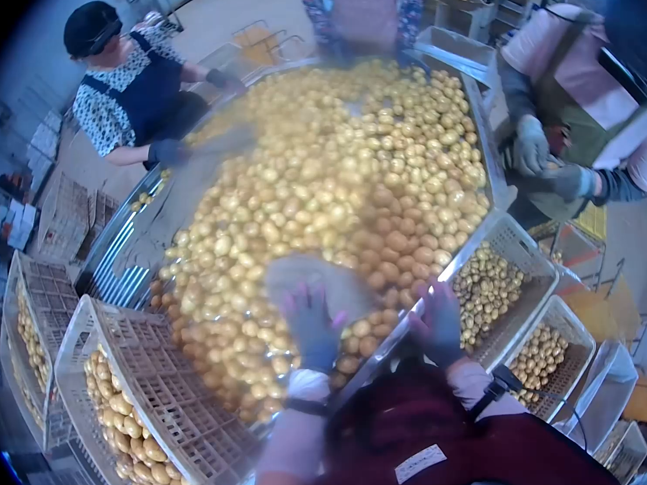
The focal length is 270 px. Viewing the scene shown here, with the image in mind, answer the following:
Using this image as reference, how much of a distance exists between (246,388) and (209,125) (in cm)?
82.5

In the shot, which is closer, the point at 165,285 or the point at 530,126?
the point at 530,126

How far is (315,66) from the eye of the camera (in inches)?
34.22

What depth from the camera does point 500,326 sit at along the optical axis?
31.60 inches

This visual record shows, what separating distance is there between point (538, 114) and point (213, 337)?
0.943m

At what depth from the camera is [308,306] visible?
51.5 centimetres

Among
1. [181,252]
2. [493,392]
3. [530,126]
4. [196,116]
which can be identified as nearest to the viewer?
[493,392]

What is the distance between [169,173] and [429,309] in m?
0.902

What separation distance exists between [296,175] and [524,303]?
915 mm

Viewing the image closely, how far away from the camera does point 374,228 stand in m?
0.599

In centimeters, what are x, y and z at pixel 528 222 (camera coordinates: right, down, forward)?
(76.8, -8.3, 79.2)

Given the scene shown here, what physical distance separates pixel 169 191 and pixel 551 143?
1.100m

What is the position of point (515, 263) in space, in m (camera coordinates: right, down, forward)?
(0.769, 0.081, 0.875)

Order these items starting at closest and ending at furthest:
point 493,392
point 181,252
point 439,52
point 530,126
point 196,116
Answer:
point 493,392 → point 530,126 → point 181,252 → point 196,116 → point 439,52

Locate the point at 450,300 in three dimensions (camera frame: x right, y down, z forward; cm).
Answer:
(23.9, 11.0, 45.8)

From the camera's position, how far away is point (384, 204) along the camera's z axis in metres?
0.614

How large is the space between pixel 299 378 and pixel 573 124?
777 mm

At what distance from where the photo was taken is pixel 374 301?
0.566 m

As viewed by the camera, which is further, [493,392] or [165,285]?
[165,285]

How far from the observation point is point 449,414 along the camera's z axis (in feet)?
1.356

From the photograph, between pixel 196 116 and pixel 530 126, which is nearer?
pixel 530 126

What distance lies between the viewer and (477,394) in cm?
33.9

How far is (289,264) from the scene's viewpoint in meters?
0.544
